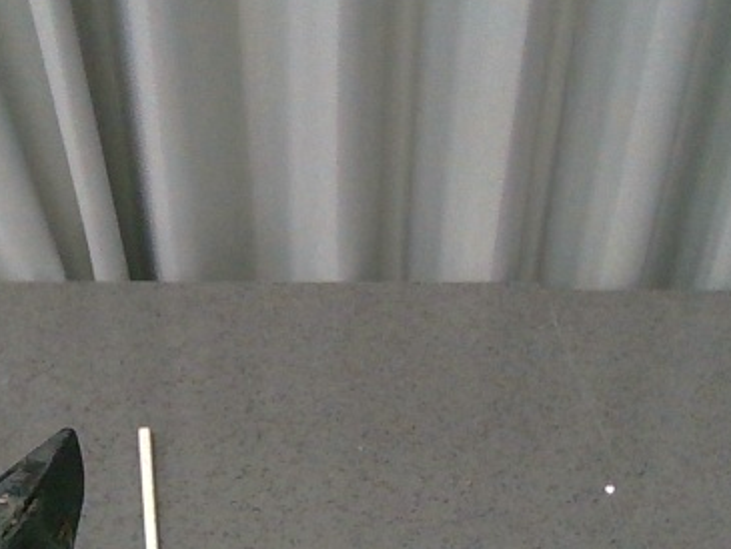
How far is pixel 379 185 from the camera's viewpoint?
682mm

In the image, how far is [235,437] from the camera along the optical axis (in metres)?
0.514

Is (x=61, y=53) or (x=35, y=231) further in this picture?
(x=35, y=231)

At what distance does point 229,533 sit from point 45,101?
0.364 m

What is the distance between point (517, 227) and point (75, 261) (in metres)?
0.385

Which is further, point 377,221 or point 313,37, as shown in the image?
point 377,221

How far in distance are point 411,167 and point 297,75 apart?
0.133m

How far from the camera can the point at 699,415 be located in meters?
0.546

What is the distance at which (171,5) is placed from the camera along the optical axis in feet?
1.874

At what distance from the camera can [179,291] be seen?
2.182 feet

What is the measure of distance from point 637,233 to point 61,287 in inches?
19.30

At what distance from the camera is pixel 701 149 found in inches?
26.79

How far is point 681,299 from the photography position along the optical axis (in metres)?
0.677

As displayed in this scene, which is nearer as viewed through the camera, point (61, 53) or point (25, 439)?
point (25, 439)

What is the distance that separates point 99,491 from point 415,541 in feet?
0.623

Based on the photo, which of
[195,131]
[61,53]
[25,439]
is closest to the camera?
[25,439]

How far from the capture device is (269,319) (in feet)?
2.078

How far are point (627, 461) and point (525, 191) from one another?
253 millimetres

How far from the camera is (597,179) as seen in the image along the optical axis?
2.208 feet

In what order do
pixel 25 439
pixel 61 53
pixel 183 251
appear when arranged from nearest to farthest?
pixel 25 439 < pixel 61 53 < pixel 183 251

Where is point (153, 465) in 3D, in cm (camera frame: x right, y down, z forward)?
(-13.2, 11.9, 49.1)

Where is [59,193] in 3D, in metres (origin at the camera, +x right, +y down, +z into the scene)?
(-0.254, -0.067, 0.648)

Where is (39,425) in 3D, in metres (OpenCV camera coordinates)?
(-0.217, 0.100, 0.519)
